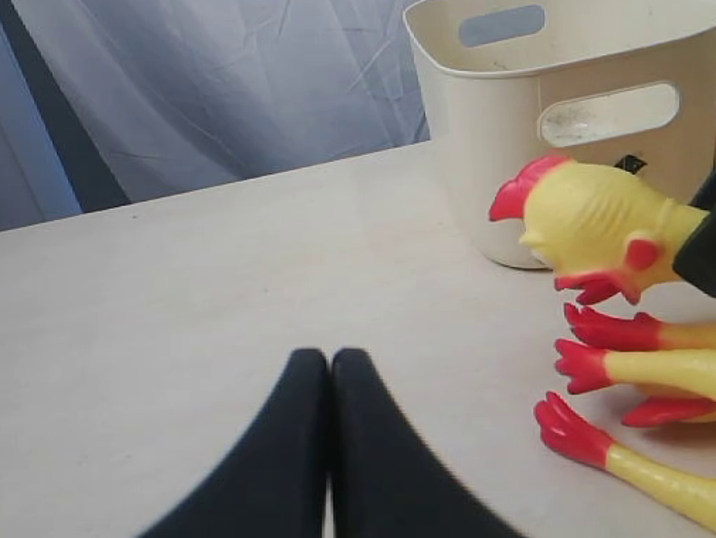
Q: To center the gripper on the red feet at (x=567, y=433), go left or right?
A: Right
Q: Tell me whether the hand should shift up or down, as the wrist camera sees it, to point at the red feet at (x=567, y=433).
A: Down
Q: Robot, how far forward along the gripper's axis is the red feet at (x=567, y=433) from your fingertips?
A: 16.5 cm
